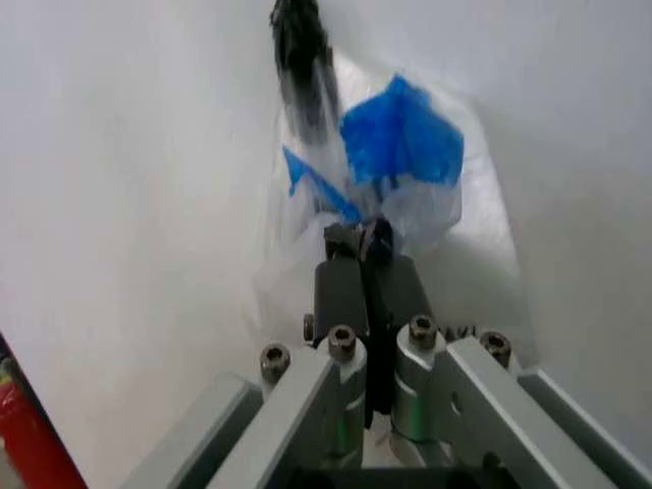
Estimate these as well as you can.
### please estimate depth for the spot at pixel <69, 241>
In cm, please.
Roughly 55.4 cm from the viewpoint.

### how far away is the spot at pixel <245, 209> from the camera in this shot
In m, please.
0.438 m from the camera.

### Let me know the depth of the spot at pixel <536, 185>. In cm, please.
Close to 33.4 cm.

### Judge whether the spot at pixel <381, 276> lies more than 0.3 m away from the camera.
no

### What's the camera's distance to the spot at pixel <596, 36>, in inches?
11.5 in from the camera.

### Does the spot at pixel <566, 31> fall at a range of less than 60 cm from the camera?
yes

